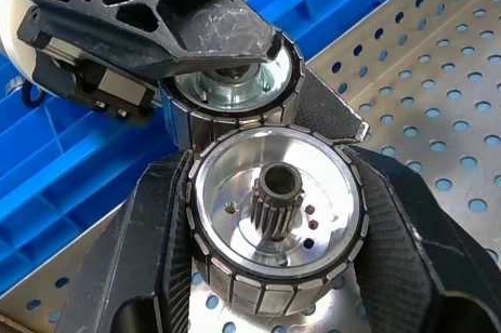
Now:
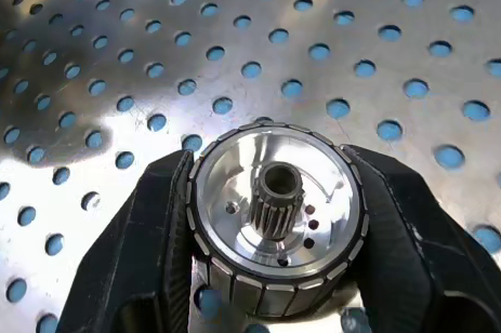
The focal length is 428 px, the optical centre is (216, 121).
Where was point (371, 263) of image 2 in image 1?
on the gripper
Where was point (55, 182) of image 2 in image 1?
out of view
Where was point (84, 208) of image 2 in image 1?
out of view
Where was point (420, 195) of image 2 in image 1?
on the gripper
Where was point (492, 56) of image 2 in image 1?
out of view
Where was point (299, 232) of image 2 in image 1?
moved
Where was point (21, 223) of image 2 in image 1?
out of view
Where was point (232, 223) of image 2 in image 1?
moved
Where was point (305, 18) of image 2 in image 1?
out of view
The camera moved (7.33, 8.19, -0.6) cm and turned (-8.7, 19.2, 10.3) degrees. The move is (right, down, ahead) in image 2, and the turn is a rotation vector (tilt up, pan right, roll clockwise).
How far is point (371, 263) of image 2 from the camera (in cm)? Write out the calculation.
Match in image 1: it moves with the camera, so can't triangulate
Depth ≈ 8.0 cm
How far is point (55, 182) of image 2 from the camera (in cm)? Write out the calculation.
Match in image 1: out of view, so can't triangulate
Depth ≈ 13.1 cm
